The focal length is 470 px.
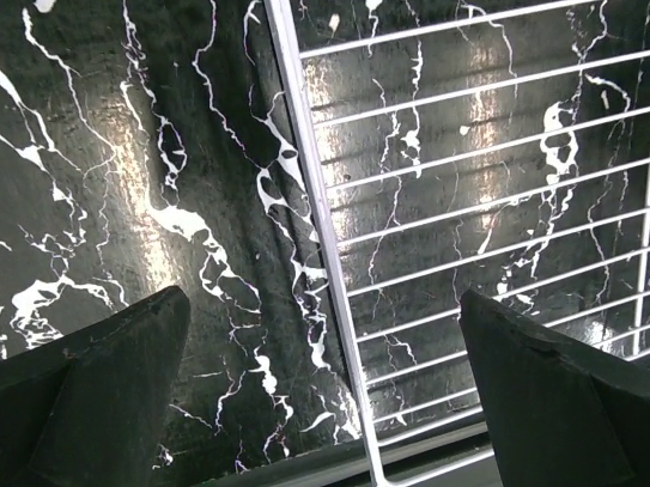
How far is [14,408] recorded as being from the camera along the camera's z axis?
0.213ft

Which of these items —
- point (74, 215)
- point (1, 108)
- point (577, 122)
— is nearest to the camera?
point (1, 108)

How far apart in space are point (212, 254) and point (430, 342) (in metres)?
0.151

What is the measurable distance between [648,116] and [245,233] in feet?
0.825

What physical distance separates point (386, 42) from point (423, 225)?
0.334 feet

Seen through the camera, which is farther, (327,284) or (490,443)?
(490,443)

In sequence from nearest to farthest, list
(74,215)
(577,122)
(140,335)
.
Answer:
(140,335)
(74,215)
(577,122)

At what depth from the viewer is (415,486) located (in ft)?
1.134

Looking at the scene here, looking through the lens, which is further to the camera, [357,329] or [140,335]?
[357,329]

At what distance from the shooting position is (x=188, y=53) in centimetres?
20.8

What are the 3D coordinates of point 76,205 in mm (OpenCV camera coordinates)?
(-118, -18, 221)

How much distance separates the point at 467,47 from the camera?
0.236 meters

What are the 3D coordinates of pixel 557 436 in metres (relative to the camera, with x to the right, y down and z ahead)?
(0.045, 0.037, 0.089)

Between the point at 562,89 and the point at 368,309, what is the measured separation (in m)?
0.168

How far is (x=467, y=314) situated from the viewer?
0.474 ft

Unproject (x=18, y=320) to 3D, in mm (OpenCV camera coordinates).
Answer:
(-153, 38, 234)

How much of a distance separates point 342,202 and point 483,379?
141 millimetres

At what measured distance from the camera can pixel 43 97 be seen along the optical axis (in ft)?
0.660

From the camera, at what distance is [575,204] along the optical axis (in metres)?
0.288

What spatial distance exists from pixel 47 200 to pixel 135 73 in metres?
0.072

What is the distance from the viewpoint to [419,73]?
0.236m

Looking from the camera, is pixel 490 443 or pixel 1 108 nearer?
pixel 1 108

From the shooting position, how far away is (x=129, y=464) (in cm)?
10.4
